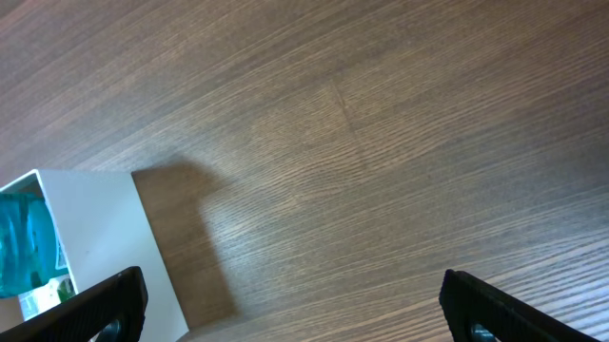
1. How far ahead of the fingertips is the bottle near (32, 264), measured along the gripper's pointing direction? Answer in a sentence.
Only counting the approach direction, the bottle near (32, 264) is forward of the fingertip plane by 106 millimeters.
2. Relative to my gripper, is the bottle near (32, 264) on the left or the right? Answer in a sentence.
To center on the bottle near (32, 264), the arm must translate left.
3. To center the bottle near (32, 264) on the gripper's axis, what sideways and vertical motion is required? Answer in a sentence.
The gripper should go 203 millimeters to the left and 89 millimeters down.
